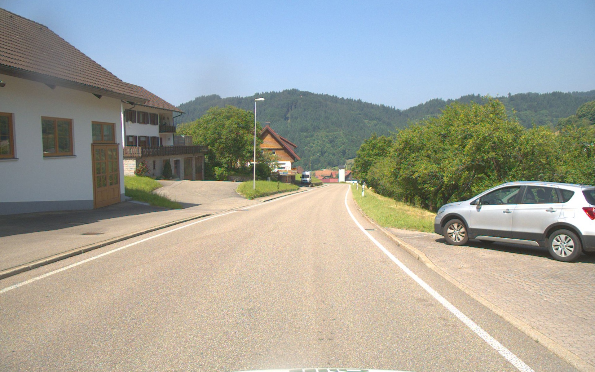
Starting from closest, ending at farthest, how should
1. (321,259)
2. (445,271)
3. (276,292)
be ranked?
(276,292), (445,271), (321,259)

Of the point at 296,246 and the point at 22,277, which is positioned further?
the point at 296,246

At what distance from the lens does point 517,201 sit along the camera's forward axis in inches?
444

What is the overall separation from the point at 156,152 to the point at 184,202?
2645cm

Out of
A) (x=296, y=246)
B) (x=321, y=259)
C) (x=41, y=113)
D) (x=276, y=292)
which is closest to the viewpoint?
(x=276, y=292)

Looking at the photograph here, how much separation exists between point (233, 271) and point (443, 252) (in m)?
4.89

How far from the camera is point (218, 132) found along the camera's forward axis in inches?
3039

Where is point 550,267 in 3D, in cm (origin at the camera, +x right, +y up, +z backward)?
(475, -155, -960)

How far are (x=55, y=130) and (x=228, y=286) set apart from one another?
15501mm

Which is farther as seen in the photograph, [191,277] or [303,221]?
[303,221]

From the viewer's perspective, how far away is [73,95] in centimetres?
2111

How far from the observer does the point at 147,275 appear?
826 cm

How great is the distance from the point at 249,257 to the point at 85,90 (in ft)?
43.9

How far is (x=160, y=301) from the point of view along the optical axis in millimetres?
6477

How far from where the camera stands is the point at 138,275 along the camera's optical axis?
8271mm

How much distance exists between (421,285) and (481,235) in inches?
191

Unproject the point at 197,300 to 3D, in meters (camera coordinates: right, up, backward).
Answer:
(-1.38, -1.46, -6.54)

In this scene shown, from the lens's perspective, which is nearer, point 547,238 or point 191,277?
point 191,277

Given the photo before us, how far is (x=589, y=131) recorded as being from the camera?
945 inches

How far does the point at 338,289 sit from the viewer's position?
23.9ft

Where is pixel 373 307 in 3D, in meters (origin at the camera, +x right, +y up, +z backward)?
(0.89, -1.50, -6.29)

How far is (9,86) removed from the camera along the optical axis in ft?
55.1

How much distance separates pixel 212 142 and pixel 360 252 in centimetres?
6909
